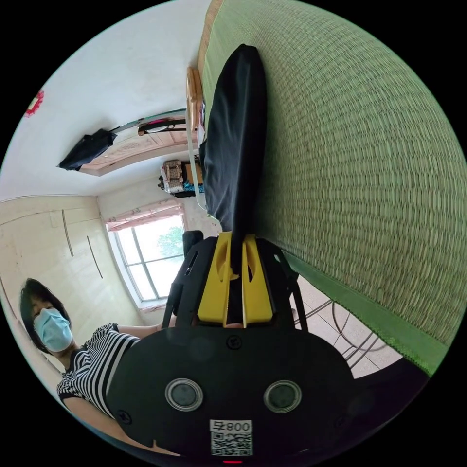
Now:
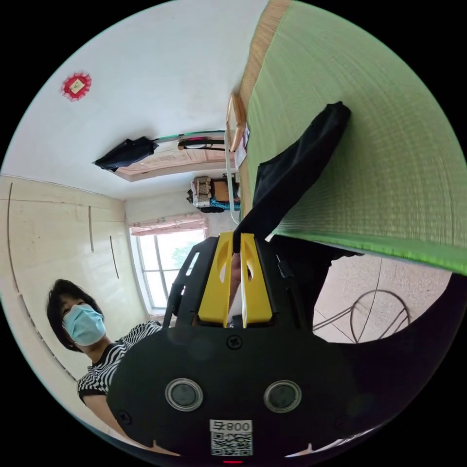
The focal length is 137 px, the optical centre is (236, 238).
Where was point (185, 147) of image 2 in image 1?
[146, 132]
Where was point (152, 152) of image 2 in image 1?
[110, 144]
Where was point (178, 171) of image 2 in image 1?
[146, 158]
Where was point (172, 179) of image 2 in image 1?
[141, 166]
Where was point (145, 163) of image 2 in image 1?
[109, 155]
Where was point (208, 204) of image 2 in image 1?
[181, 188]
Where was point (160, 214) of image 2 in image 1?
[134, 205]
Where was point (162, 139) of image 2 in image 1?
[120, 128]
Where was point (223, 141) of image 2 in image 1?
[184, 120]
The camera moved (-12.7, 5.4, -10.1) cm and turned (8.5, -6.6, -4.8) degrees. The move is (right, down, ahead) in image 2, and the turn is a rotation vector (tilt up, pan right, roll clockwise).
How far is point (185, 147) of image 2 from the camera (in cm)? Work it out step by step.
In image 1: (146, 132)
Lens distortion: too large to triangulate
Depth ≈ 133.9 cm
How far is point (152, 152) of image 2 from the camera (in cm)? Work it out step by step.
In image 1: (110, 144)
Lens distortion: too large to triangulate
Depth ≈ 117.1 cm
